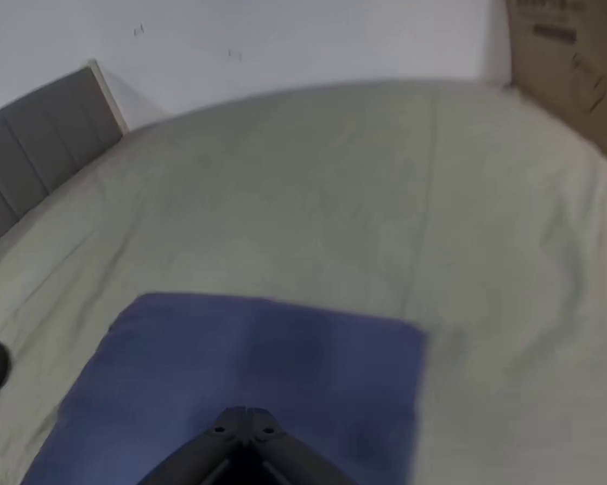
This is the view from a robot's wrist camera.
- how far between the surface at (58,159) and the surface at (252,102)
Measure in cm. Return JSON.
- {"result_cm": 68.8}
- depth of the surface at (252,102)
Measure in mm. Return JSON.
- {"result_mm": 924}
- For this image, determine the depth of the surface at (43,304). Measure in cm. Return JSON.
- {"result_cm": 29.7}
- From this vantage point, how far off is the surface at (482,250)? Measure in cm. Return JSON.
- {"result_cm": 26.1}
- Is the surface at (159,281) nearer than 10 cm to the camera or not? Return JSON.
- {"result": false}
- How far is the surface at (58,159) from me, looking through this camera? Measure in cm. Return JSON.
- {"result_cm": 81.0}
